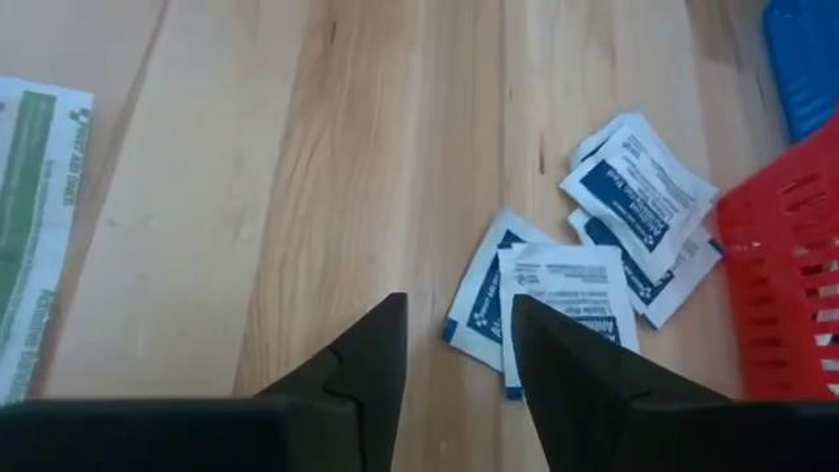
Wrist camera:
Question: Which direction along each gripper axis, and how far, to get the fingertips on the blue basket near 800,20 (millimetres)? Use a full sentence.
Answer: The hand-frame displacement from the fingertips to the blue basket near 800,20 is 167 millimetres right, 81 millimetres up and 125 millimetres forward.

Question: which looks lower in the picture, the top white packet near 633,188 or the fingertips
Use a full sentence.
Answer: The fingertips are lower in the picture.

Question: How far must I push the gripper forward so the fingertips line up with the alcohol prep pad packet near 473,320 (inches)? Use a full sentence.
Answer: In the pointing direction, the distance still to close between the jaws and the alcohol prep pad packet near 473,320 is 0.9 inches.

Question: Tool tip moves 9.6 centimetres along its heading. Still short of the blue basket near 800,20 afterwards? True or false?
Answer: True.

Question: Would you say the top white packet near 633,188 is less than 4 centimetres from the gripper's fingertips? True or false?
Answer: False.

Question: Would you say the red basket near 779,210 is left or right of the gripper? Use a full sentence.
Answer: To grasp the red basket near 779,210, the jaws have to slide right.

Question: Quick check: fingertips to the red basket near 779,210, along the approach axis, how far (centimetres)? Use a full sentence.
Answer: The axial distance from the jaws to the red basket near 779,210 is 4.5 centimetres.

